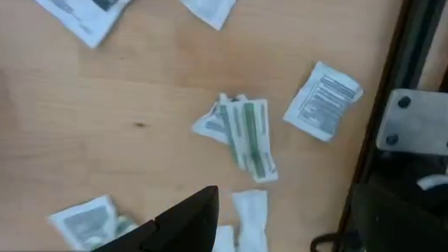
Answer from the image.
**Question:** How far should I advance the hand so its fingertips are level with the small white packet near [251, 199]? Report lengths in cm.
**Answer:** Roughly 13.7 cm

**Question:** Measured only along the gripper's pointing direction, how far away from the fingertips is the white printed paper packet near [329, 93]? Report lengths in cm.
**Answer:** Roughly 13.2 cm

**Question:** how far sideways is the small white packet near [251, 199] from the tool tip
Report lengths in cm.
**Answer:** Left 1.6 cm

**Question:** in my own camera frame should I move up or down so I'm pointing straight at the small white packet near [251, 199]
**Answer:** Down

**Question:** lateral delta fingertips to the white printed paper packet near [329, 93]
Report lengths in cm.
**Answer:** Right 4.9 cm

**Question:** How far should the fingers shift up or down, in the wrist frame, to be in line with the white printed paper packet near [329, 93]? Report lengths in cm.
**Answer:** Up 1.7 cm

